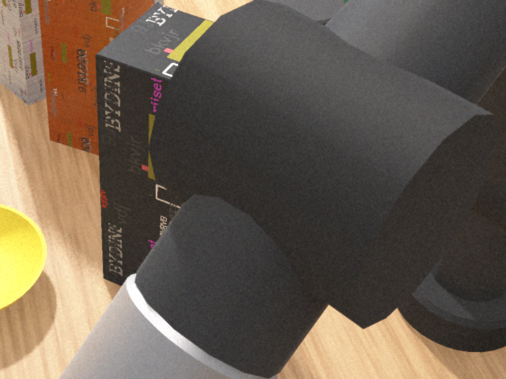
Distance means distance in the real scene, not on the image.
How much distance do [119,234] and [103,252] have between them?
29mm

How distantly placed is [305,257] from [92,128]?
50.4cm

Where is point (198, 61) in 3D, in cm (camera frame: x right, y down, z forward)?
(-1.7, -4.1, 27.1)

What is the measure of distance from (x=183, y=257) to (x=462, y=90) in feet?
0.362

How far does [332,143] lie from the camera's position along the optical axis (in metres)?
0.246

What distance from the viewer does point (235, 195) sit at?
26.6 cm

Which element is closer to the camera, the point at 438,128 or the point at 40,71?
the point at 438,128

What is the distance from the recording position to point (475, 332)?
0.604 metres

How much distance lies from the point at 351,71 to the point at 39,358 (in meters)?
0.399

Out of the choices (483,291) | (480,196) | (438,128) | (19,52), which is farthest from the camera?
(19,52)

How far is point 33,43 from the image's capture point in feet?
2.476

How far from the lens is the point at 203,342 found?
10.56 inches

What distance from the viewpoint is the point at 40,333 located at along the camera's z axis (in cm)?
59.9

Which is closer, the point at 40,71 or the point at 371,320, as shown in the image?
the point at 371,320

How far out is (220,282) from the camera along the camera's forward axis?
0.266 m

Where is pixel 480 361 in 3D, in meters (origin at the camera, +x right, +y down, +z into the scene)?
(0.166, 0.126, 0.618)

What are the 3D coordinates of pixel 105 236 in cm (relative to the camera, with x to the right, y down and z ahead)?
(-10.6, 3.4, 60.9)

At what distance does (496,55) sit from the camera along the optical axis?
30.1cm

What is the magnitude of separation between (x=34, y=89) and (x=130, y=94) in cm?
30.1

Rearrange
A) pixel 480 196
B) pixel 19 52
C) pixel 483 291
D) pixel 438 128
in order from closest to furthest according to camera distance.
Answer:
pixel 438 128
pixel 480 196
pixel 483 291
pixel 19 52

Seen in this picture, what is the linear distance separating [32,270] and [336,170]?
1.398 ft

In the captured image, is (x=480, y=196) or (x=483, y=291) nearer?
(x=480, y=196)

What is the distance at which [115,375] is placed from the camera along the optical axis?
274 millimetres
